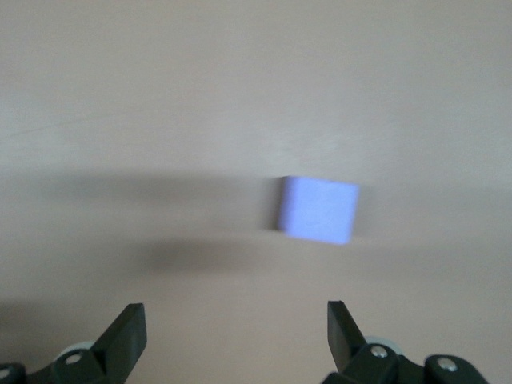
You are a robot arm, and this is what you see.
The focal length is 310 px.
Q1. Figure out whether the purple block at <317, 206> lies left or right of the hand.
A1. right

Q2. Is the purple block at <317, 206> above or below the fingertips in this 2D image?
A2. above

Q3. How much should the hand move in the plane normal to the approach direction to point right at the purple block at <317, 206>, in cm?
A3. right: 6.9 cm and up: 3.2 cm

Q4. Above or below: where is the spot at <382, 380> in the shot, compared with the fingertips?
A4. below

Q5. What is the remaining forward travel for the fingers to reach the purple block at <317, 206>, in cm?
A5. approximately 13.6 cm

